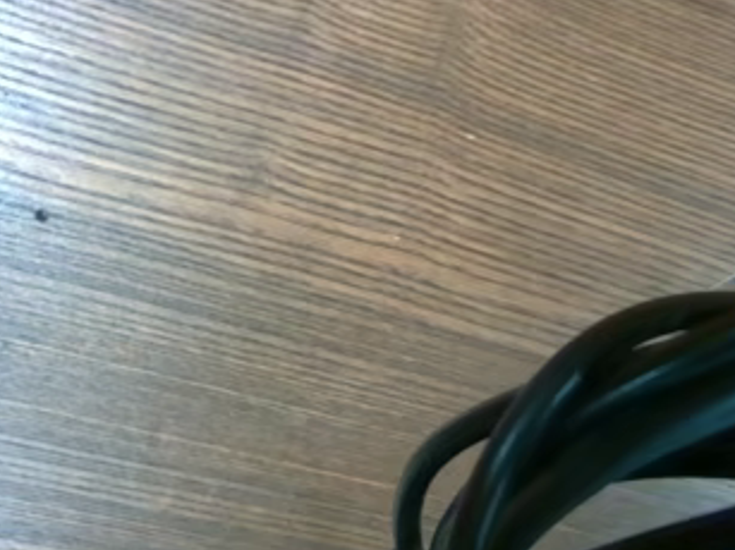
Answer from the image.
range to the spot at pixel 20,118 = 197 millimeters
estimated depth of the spot at pixel 642,266 = 209 millimeters
the spot at pixel 372,70 depth from viewpoint = 202 millimeters
distance camera to the spot at pixel 717,173 = 210 millimeters
the spot at pixel 355,187 distance from lens = 203 millimeters
the spot at pixel 178,170 z-depth = 200 millimeters
sensor-to-spot at pixel 647,202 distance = 209 millimeters
range the spot at pixel 372,70 to the spot at pixel 717,173 = 100 millimeters
